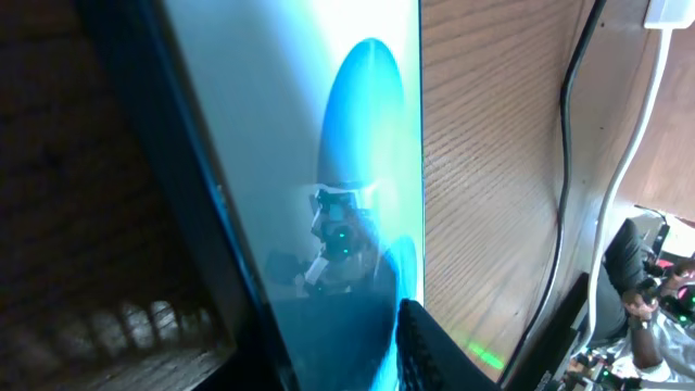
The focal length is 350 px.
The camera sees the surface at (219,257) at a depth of 2.5 inches.
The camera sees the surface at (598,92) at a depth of 9.9 inches.
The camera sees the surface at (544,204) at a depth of 9.6 inches.
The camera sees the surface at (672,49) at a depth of 15.6 inches.
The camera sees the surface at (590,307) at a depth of 17.0 inches.
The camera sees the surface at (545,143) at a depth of 8.0 inches.
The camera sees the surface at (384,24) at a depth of 2.9 inches.
